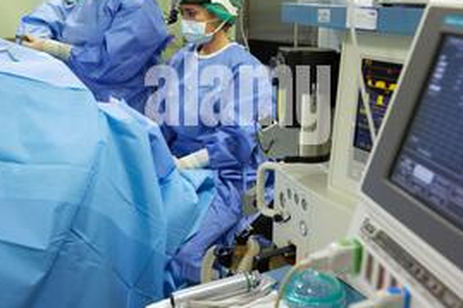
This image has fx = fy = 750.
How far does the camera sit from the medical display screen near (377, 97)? 159 centimeters
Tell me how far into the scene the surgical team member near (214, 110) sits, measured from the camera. 242 centimeters
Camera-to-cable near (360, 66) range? 160 centimeters
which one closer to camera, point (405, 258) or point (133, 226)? Point (405, 258)
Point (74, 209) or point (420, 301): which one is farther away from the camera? Point (74, 209)
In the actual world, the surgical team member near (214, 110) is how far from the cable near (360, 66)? 89 centimeters
